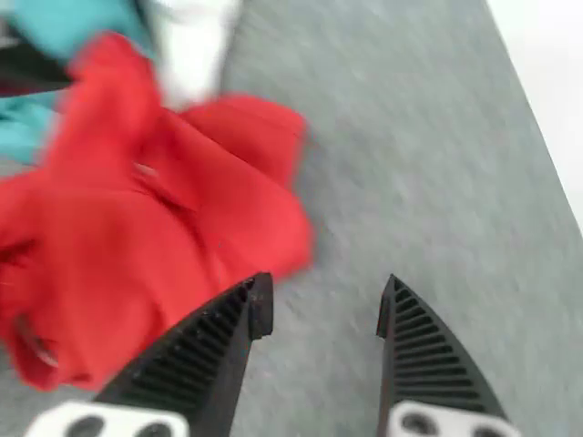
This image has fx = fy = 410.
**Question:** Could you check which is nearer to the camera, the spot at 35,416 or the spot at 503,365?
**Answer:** the spot at 35,416

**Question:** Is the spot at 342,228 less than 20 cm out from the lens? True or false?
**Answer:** false

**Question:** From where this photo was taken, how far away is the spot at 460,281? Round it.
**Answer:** around 36 cm

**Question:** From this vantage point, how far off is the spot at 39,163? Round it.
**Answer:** around 25 cm

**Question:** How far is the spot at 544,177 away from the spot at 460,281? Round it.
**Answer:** around 14 cm

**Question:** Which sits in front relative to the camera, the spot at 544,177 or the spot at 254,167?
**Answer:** the spot at 254,167

